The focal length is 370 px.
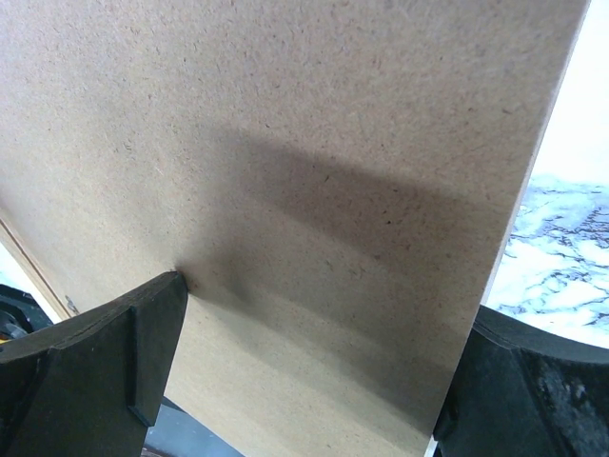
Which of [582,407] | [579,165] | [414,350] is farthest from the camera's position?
[579,165]

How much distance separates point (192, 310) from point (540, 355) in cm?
12.8

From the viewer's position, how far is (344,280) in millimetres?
97

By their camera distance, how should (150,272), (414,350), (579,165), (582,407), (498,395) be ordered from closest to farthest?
1. (582,407)
2. (498,395)
3. (414,350)
4. (579,165)
5. (150,272)

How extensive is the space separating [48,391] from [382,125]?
3.17 inches

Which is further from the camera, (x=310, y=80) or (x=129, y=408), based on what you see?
(x=129, y=408)

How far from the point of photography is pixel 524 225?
0.156m

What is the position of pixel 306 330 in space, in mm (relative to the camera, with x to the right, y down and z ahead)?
(0, 31, 117)

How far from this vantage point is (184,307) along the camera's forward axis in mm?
145

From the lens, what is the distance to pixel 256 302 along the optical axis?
0.407ft

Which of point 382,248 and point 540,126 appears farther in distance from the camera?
point 382,248

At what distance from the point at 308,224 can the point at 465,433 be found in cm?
6.4

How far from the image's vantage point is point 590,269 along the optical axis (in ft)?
0.521

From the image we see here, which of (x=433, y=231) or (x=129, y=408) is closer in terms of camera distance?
(x=433, y=231)

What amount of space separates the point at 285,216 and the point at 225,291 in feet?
0.165

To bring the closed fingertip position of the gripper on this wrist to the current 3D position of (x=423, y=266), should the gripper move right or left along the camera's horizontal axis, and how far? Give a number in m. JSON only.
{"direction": "right", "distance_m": 0.032}

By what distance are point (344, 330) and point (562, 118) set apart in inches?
4.10

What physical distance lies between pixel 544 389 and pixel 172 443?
0.588m

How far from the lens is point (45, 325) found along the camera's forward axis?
39.6 centimetres

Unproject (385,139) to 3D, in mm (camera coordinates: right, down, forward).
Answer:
(15, -17, 71)

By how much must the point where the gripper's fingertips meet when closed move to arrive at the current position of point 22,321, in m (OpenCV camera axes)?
(-0.308, 0.080, 0.258)

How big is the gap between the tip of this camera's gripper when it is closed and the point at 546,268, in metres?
0.114

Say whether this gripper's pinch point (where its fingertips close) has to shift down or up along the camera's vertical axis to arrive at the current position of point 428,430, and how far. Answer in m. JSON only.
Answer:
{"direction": "down", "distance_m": 0.039}

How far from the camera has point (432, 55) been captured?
59 mm

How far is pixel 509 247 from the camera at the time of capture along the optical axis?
0.539 feet

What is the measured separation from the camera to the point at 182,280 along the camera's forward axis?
144 mm

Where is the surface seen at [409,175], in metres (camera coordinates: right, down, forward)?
(0.020, -0.011, 0.073)
